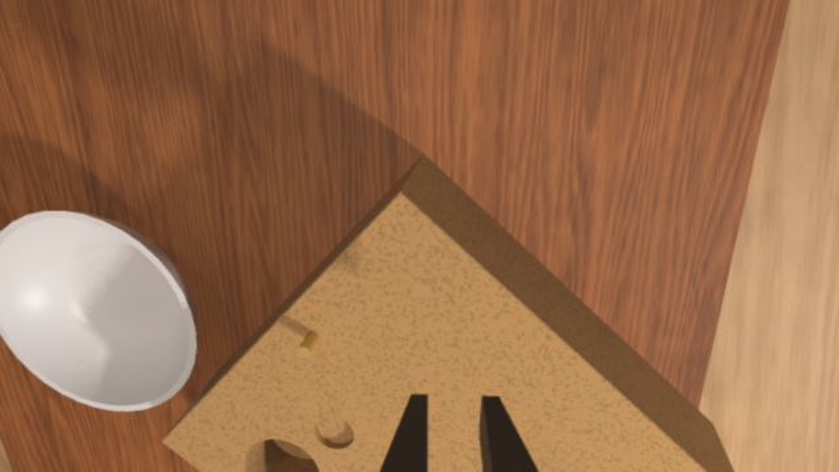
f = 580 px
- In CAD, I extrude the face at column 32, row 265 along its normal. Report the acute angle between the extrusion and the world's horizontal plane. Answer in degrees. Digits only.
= 39
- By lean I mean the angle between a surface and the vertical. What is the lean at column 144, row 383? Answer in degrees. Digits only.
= 31
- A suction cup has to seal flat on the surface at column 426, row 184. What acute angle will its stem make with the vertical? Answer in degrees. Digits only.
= 90
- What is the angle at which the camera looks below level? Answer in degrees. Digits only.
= 66
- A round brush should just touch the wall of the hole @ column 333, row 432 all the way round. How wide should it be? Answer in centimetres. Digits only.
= 1.6
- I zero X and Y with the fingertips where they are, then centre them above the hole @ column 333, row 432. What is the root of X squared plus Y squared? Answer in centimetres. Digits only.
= 6.7
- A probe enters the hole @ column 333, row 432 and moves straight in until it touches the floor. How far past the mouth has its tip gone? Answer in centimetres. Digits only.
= 0.3
